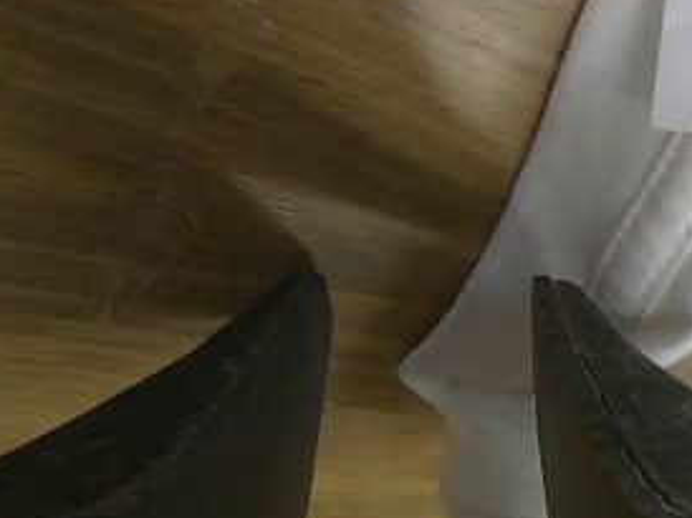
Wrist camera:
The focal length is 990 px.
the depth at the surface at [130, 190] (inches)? 5.1 inches.
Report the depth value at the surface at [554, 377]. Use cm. 11.1 centimetres.
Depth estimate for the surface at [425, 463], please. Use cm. 19.3 centimetres.
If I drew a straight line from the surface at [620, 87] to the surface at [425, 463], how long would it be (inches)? 3.5 inches.
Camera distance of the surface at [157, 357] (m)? 0.153 metres.
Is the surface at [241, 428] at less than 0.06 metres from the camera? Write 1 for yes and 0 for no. 0
